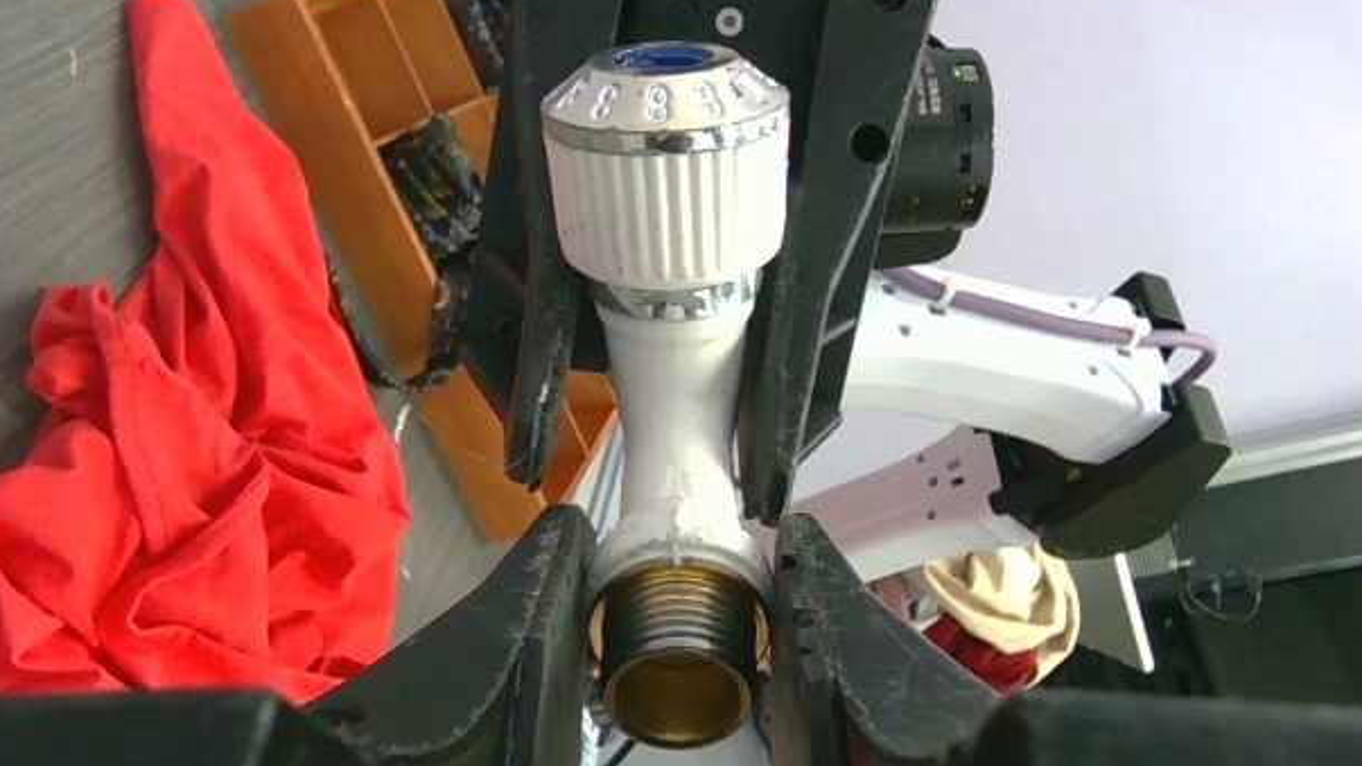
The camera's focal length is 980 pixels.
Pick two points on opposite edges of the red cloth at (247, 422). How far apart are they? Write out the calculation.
Physical size ≈ 17.4 cm
Edge pixels: (32, 344), (401, 479)
Size in pixels = √((401 − 32)² + (479 − 344)²) = 393 px
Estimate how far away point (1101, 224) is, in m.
0.80
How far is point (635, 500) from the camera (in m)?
0.14
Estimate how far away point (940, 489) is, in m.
0.52
